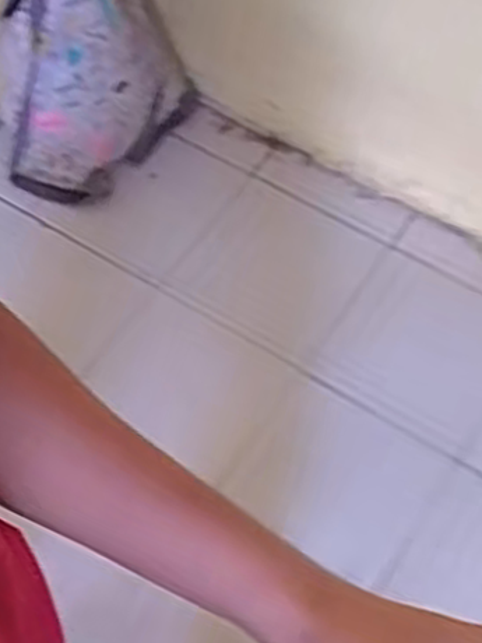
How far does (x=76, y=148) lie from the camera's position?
1680 mm

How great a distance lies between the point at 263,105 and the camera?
69.05 inches

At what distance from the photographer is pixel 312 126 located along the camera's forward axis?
5.682 ft

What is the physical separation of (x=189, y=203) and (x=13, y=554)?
1.255 metres

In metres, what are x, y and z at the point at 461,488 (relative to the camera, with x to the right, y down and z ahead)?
(0.347, 0.263, 1.503)

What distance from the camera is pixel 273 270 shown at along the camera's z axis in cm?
171.4

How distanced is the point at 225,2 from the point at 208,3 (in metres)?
0.033

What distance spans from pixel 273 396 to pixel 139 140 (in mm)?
522

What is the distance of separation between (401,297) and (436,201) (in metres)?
0.176

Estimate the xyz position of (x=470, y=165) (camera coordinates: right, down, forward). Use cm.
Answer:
(37.7, -25.4, 160.1)

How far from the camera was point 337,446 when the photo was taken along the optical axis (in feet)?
5.141

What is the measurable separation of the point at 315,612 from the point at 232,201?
1.423 m

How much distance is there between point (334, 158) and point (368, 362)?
1.256ft

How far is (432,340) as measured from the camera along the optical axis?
64.61 inches

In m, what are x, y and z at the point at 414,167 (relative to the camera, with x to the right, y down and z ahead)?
(0.297, -0.262, 1.671)

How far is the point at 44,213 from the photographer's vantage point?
171.4cm

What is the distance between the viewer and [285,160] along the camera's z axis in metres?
1.787

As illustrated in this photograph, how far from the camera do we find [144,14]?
1.666 meters
